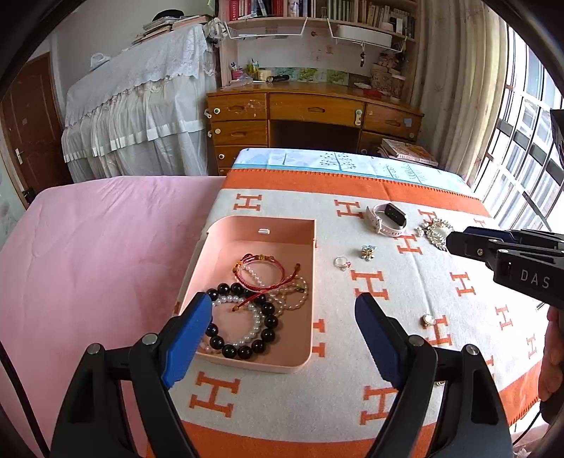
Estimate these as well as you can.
Seen from the camera, the point at [235, 200] lies at a depth of 372 mm.
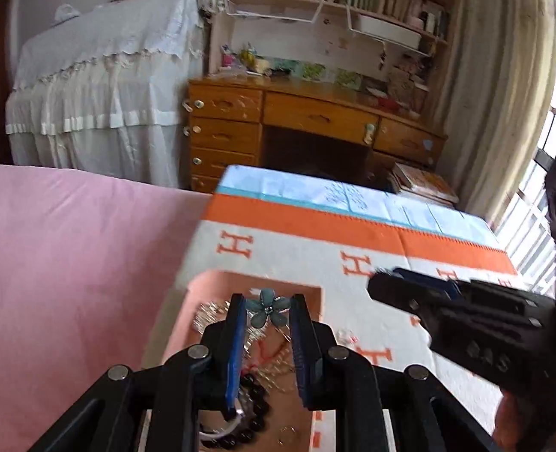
Seen from the camera, the point at [50, 164] lies at a depth of 1143 mm.
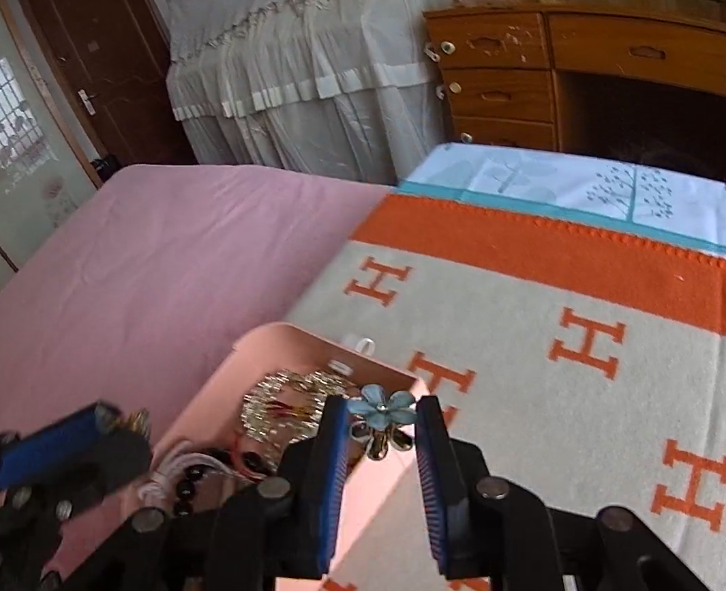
Seen from the camera, the point at [575, 117] lies at a depth of 986 mm.
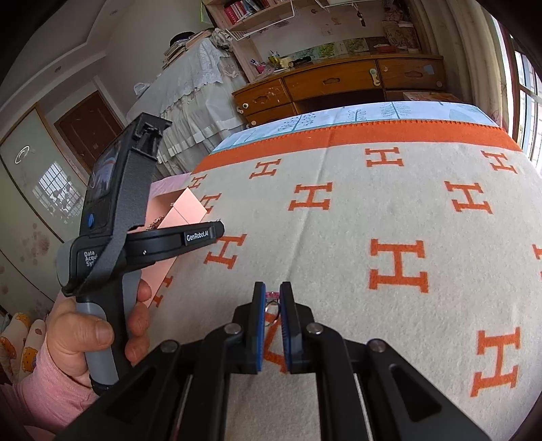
Seen from the camera, the point at [431, 331] lies at a depth of 91 mm.
